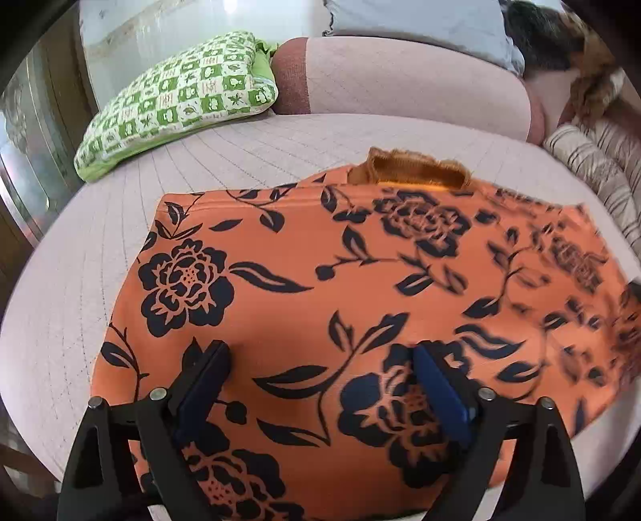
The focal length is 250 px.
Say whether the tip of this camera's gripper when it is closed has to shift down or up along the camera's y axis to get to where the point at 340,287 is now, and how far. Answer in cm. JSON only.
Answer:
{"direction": "up", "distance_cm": 2.9}

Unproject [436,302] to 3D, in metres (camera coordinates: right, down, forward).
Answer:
(0.068, 0.015, 0.132)

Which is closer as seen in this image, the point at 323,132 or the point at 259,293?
the point at 259,293

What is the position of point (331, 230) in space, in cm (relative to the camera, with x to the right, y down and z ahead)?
(0.7, -3.4, 17.4)

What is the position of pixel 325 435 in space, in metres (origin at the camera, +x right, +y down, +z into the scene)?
(0.002, 0.068, 0.090)

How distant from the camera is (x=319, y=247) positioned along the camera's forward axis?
0.163m

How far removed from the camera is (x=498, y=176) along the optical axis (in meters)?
0.276

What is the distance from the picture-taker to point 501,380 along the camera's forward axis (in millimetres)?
96

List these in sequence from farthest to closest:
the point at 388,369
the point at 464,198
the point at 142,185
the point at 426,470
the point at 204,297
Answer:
the point at 142,185 > the point at 464,198 > the point at 204,297 > the point at 388,369 > the point at 426,470

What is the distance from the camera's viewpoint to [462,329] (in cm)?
11.9

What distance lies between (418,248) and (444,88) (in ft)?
1.849

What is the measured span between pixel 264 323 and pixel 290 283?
30mm

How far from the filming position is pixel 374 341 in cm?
11.8

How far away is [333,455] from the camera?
0.083 m

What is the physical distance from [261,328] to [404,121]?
0.511 m

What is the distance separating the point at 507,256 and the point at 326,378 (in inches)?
6.49

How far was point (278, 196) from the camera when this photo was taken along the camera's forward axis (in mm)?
200

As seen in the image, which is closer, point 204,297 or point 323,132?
point 204,297

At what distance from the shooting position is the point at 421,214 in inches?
7.24

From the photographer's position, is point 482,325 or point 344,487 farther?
point 482,325

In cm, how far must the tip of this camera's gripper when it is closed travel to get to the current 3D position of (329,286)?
3.2

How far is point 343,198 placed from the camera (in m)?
0.199

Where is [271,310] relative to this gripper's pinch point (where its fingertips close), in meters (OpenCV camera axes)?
(-0.027, -0.017, 0.001)

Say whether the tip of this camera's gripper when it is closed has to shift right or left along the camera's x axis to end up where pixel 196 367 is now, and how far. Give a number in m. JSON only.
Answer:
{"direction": "left", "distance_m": 0.051}

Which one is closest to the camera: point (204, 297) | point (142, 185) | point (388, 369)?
point (388, 369)

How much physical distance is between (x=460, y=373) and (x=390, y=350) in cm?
4.1

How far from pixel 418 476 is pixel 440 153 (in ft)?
1.307
